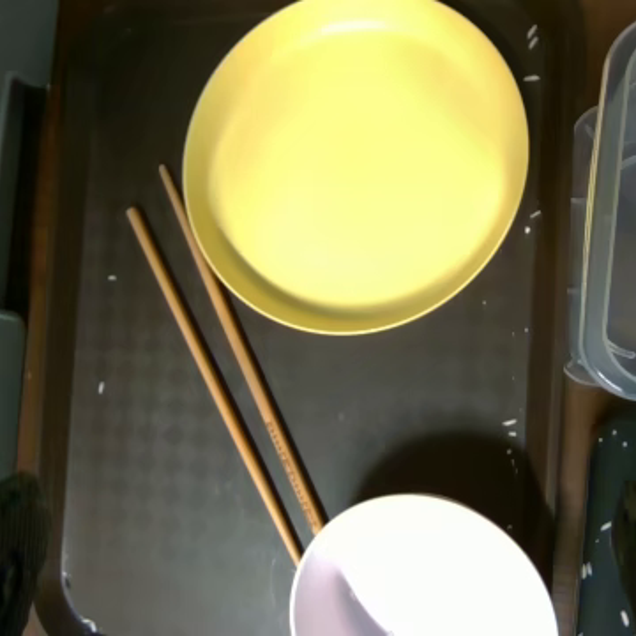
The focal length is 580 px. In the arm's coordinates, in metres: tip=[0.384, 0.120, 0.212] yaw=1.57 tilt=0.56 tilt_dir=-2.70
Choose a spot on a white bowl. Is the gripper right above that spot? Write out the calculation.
White bowl: at (412, 571)
Spot straight below the gripper: (431, 410)
Gap right in the image ≈ -0.010 m
Gap up in the image ≈ -0.084 m
Image right, in the arm's axes = (cos(yaw), sin(yaw)) = (cos(1.57), sin(1.57)) = (0.001, 1.000)
Image up, in the arm's axes = (-sin(yaw), cos(yaw)) = (-1.000, 0.001)
Move = gap right * image right + gap up * image up = -0.010 * (0.001, 1.000) + (-0.084) * (-1.000, 0.001) = (0.084, -0.010) m
Goal = tip + move = (0.384, 0.120) + (0.084, -0.010) = (0.468, 0.110) m
Length of the move = sqrt(0.084^2 + (-0.010)^2) = 0.085 m
Lined up (within 0.02 m)? 0.085 >= 0.02, so no
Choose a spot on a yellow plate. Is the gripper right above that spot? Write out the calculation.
Yellow plate: at (357, 151)
Spot straight below the gripper: (431, 410)
Gap right in the image ≈ -0.038 m
Gap up in the image ≈ 0.141 m
Image right, in the arm's axes = (cos(yaw), sin(yaw)) = (cos(1.57), sin(1.57)) = (0.001, 1.000)
Image up, in the arm's axes = (-sin(yaw), cos(yaw)) = (-1.000, 0.001)
Move = gap right * image right + gap up * image up = -0.038 * (0.001, 1.000) + 0.141 * (-1.000, 0.001) = (-0.141, -0.038) m
Goal = tip + move = (0.384, 0.120) + (-0.141, -0.038) = (0.243, 0.082) m
Length of the move = sqrt((-0.141)^2 + (-0.038)^2) = 0.146 m
Lined up (within 0.02 m)? 0.146 >= 0.02, so no
